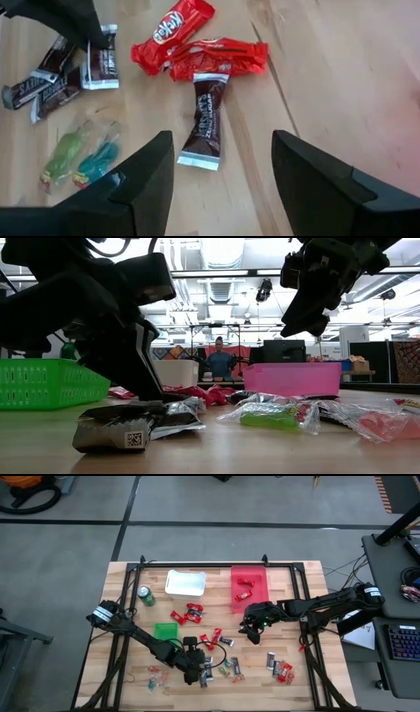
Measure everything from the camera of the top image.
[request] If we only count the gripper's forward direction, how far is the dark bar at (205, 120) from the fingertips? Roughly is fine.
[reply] 11 centimeters
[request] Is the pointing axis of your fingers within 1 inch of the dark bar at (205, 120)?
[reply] no
